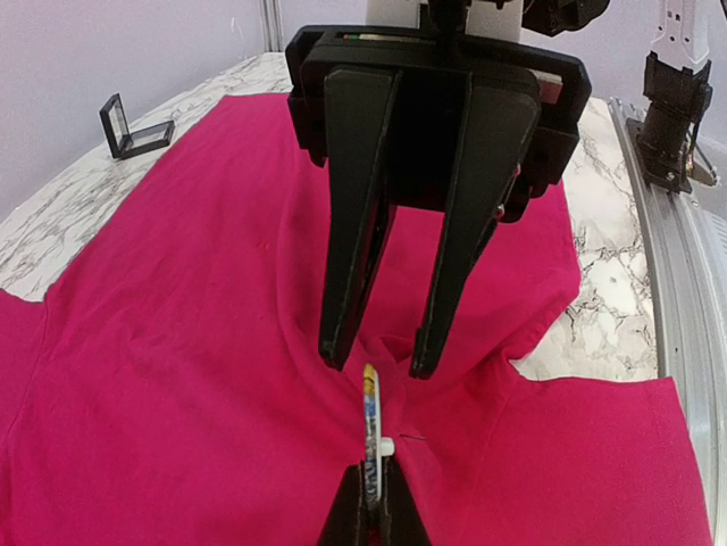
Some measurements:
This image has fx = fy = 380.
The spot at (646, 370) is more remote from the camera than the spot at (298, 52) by 0.088 m.
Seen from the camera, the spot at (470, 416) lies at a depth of 0.184 m.
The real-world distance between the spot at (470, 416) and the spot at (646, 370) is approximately 0.128 m.
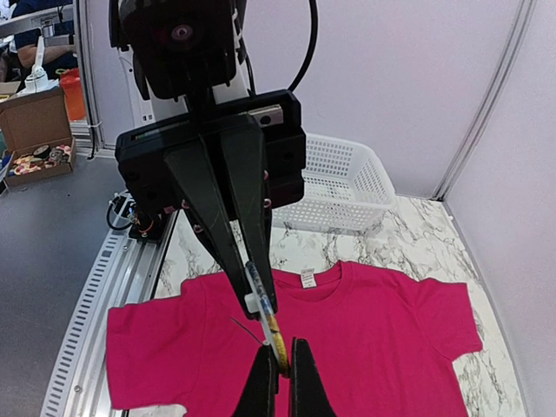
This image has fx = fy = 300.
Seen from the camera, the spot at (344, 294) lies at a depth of 0.511 m.
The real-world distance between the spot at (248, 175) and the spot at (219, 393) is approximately 0.362 m.
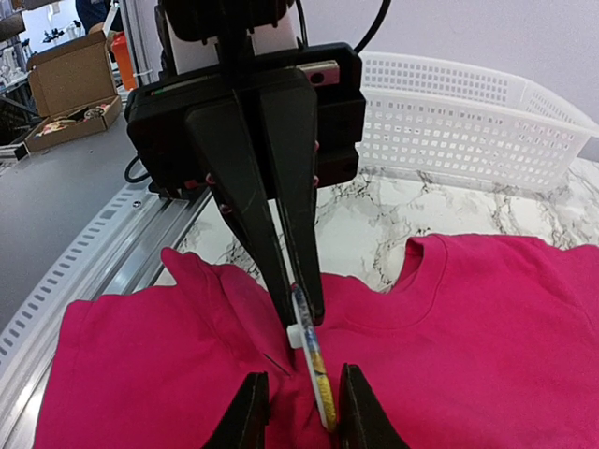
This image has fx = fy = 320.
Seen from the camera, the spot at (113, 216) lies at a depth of 0.324 m.
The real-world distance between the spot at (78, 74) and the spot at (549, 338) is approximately 0.861 m.
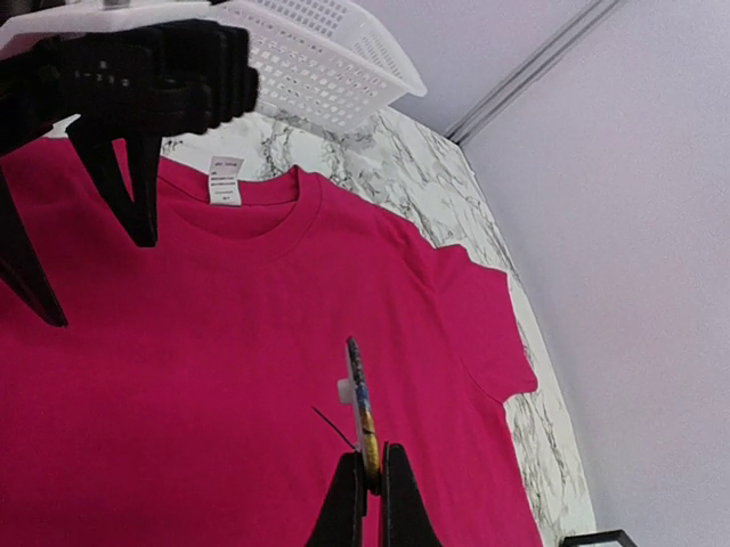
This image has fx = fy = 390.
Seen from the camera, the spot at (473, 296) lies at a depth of 0.426 m.
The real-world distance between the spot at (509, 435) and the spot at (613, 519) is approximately 0.261 m.
